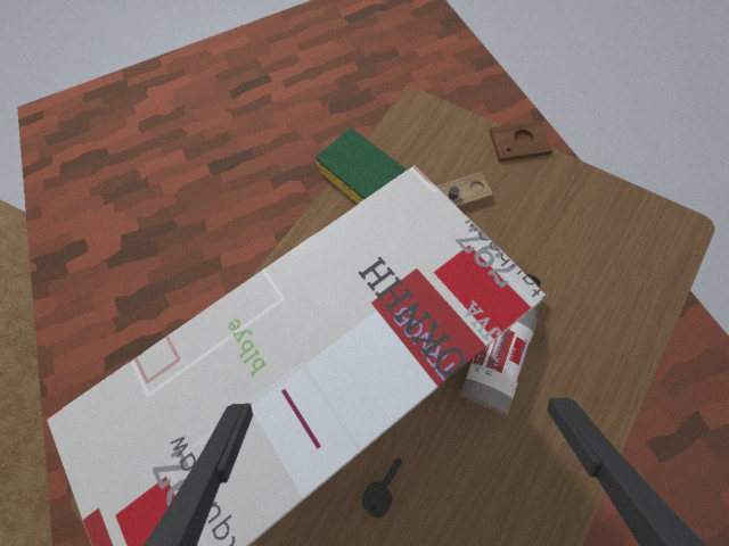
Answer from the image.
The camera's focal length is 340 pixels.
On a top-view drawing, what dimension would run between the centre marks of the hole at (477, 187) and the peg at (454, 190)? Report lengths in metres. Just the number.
0.03

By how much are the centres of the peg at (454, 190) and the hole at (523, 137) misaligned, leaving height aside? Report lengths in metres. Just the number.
0.13

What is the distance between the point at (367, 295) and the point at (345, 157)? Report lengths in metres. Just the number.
0.28

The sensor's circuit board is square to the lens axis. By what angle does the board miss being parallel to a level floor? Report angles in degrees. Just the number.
20

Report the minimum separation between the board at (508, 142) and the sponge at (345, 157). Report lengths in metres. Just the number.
0.13

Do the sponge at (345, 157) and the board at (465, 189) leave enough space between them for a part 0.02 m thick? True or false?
True

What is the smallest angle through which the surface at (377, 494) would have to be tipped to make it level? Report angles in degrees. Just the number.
0

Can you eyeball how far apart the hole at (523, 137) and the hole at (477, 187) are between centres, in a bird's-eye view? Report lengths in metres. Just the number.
0.10

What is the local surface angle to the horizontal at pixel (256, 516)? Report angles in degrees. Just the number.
0

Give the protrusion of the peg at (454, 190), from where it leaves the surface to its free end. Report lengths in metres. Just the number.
0.01

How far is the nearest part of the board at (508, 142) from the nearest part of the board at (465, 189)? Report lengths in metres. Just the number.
0.04

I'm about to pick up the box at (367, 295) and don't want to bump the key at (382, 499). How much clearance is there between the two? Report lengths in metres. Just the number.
0.04

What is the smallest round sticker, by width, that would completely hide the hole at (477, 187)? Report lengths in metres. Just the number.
0.02

